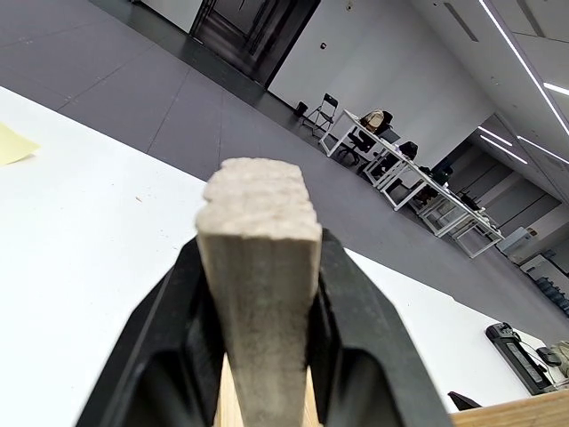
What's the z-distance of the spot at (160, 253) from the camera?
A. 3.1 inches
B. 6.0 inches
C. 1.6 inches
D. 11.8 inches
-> D.
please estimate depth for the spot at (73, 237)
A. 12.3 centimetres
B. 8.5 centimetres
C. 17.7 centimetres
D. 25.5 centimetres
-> D.
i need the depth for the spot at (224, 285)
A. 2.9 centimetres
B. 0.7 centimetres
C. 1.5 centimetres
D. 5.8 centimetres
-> D.
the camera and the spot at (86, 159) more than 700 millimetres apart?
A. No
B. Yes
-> A.
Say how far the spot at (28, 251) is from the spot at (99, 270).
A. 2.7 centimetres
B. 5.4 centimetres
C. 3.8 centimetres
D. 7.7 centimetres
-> B.
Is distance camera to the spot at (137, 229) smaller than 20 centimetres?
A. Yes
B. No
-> B.
